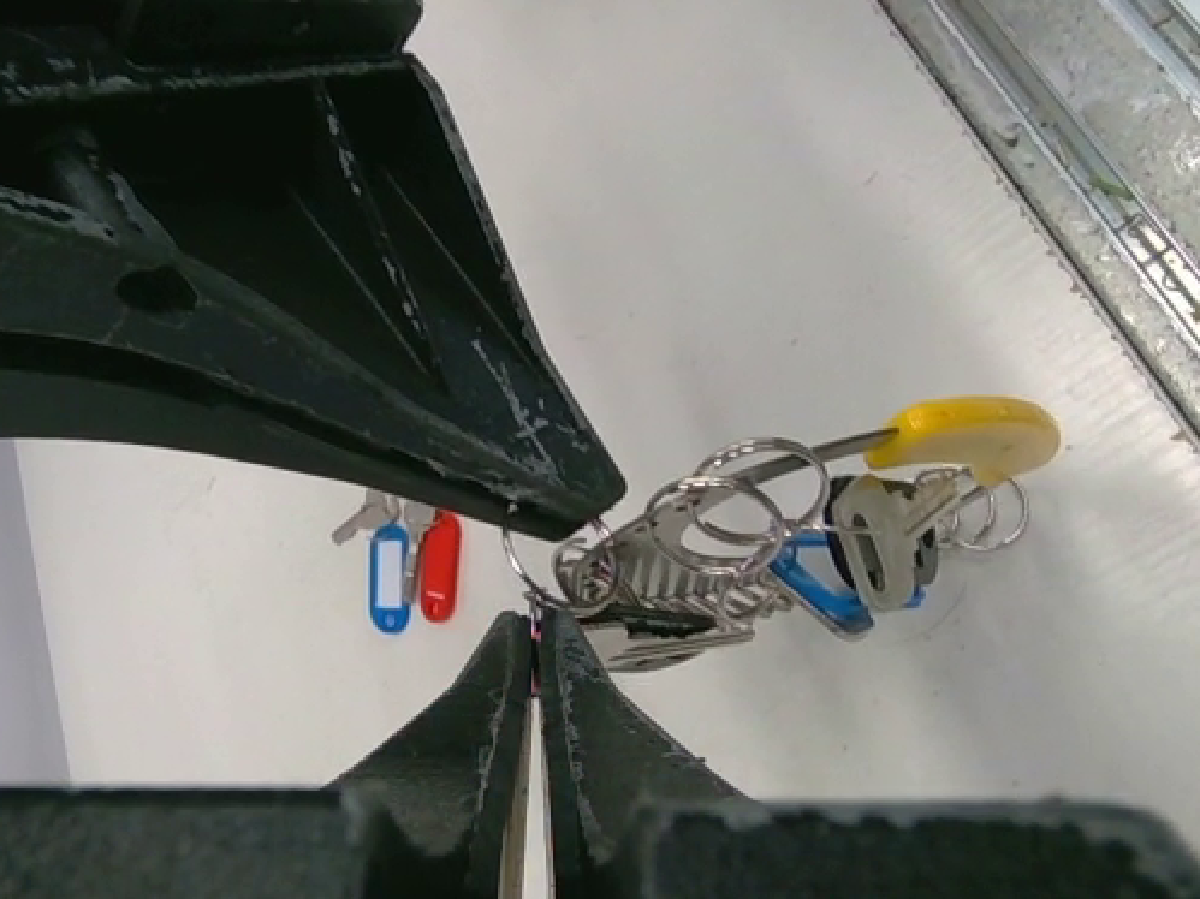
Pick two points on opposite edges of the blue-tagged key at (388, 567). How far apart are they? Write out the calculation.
Real size: about 4.9 cm
Opposite edges: (387, 525), (390, 633)
Size in pixels = sqrt((390 - 387)^2 + (633 - 525)^2) = 108 px
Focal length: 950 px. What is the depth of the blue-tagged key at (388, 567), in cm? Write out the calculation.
Distance from the camera = focal length * real size / size in pixels = 950 * 4.9 / 108 = 43.1 cm
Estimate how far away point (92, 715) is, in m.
0.658
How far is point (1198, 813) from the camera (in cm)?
21.7
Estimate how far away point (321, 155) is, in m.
0.141
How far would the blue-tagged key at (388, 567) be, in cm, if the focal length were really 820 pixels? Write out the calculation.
Distance from the camera = focal length * real size / size in pixels = 820 * 4.9 / 108 = 37.2 cm
